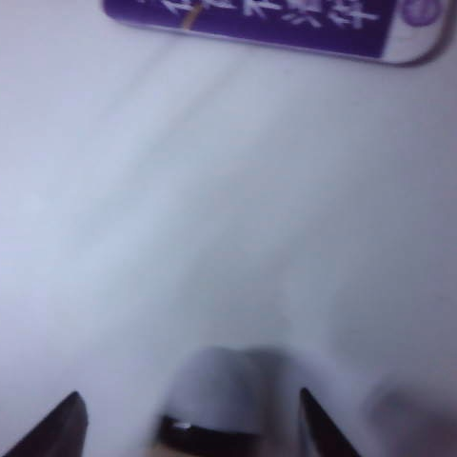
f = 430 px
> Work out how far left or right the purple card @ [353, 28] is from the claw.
4.2 cm right or so.
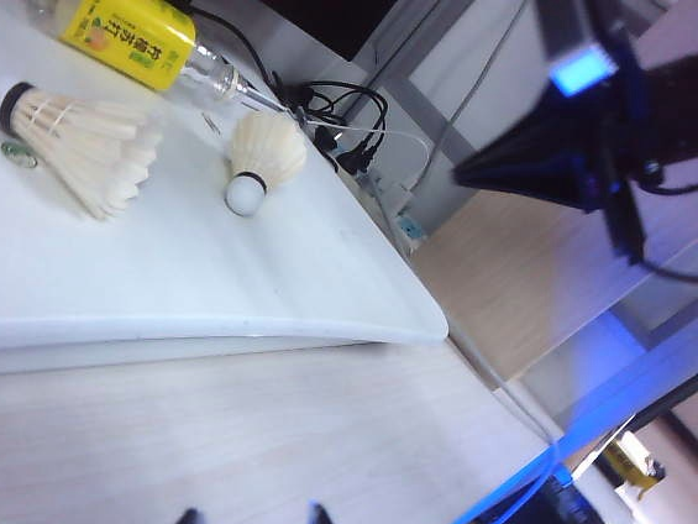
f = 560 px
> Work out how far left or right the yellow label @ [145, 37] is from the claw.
11.7 cm left or so.
